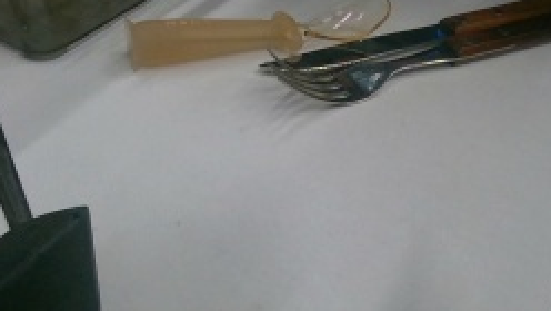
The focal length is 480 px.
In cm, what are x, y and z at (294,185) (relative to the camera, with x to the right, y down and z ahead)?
(0.7, 1.1, 17.6)

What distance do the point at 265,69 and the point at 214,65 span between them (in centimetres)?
2.4

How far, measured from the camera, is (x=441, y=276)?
154 mm

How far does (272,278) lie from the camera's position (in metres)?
0.147

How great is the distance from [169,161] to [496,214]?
12.2 cm

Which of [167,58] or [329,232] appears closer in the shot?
[329,232]

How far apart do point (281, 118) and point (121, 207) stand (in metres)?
0.075

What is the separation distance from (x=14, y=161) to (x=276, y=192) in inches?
3.67

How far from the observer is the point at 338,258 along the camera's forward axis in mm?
155

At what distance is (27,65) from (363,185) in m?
0.150

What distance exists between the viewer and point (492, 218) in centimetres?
17.4

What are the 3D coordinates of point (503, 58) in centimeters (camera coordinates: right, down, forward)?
(12.0, -5.1, 25.4)

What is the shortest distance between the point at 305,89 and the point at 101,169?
90mm

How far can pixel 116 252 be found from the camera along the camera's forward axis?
0.487ft

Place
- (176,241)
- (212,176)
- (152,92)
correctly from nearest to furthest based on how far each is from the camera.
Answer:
1. (176,241)
2. (212,176)
3. (152,92)

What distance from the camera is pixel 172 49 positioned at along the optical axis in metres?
0.213

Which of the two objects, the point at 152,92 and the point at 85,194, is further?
the point at 152,92

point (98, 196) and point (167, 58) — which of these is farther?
point (167, 58)

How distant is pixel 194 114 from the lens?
0.198 m

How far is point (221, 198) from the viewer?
16.8cm

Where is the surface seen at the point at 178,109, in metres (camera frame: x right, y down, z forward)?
(-0.039, -0.018, 0.198)

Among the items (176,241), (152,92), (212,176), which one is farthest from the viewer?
(152,92)

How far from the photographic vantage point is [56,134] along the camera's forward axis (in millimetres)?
182
